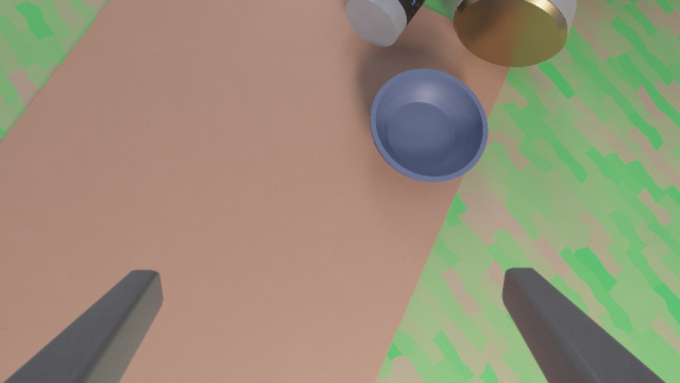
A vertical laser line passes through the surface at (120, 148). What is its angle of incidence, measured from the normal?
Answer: Approx. 0 deg
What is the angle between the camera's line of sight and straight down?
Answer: Approx. 16 deg
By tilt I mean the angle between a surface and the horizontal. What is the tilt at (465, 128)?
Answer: Approx. 48 deg
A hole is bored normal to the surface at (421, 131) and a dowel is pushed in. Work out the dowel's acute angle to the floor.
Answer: Approx. 90 deg
